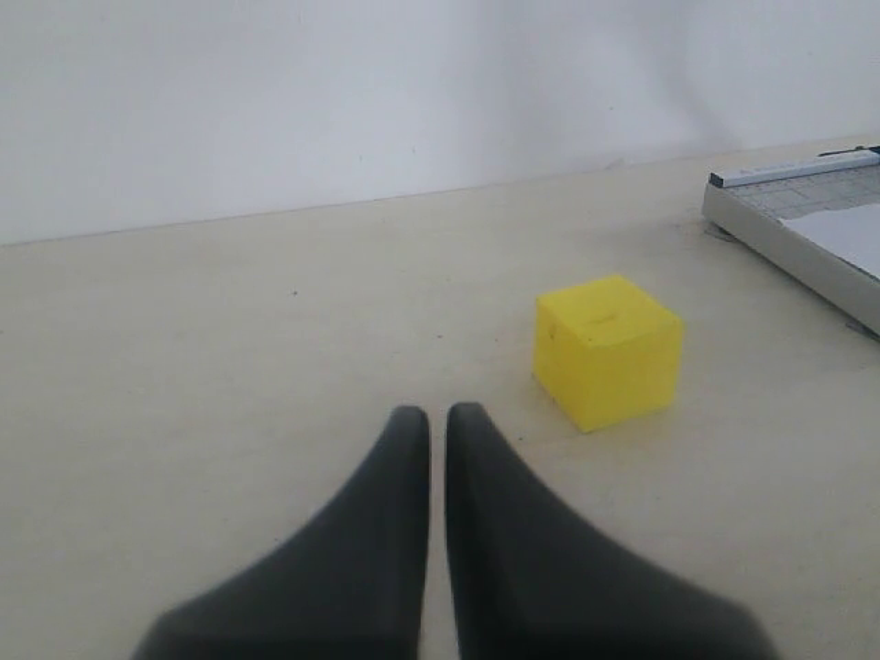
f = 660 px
The yellow cube at (607, 340) lies at roughly 36 centimetres from the camera.
Edge to edge, the yellow cube at (607, 340) spans 9 centimetres.
distance from the yellow cube at (607, 340) to the white paper at (847, 233) is roughly 27 centimetres
